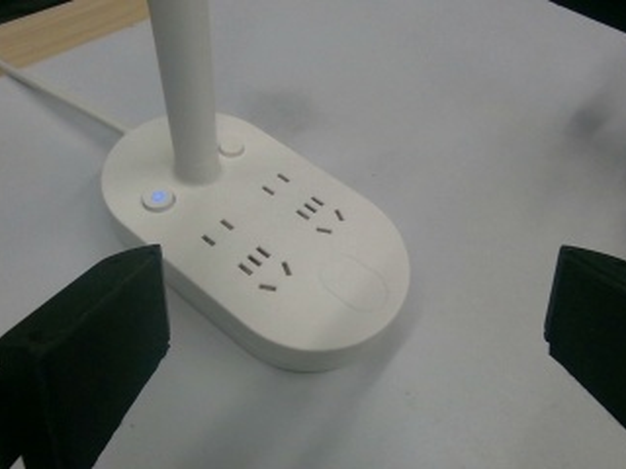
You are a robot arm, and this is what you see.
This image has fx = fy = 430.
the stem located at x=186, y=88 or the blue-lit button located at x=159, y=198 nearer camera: the stem
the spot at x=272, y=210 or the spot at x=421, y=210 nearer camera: the spot at x=272, y=210
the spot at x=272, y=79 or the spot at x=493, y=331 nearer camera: the spot at x=493, y=331
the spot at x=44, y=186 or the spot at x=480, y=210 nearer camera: the spot at x=44, y=186
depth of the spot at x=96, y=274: 7.9 cm
